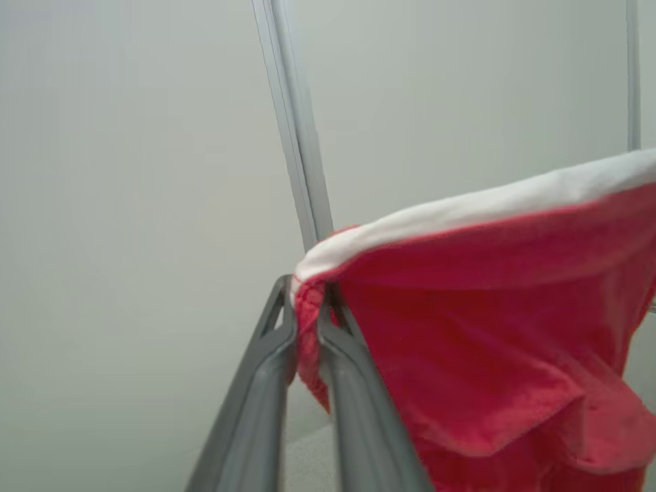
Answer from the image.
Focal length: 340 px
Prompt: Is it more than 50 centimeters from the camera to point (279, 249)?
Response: Yes.

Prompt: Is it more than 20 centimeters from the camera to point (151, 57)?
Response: Yes.

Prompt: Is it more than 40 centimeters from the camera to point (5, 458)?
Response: Yes.

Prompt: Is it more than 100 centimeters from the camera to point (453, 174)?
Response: No.

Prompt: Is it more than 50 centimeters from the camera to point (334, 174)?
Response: Yes.

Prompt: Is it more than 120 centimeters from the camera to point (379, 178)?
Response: No.

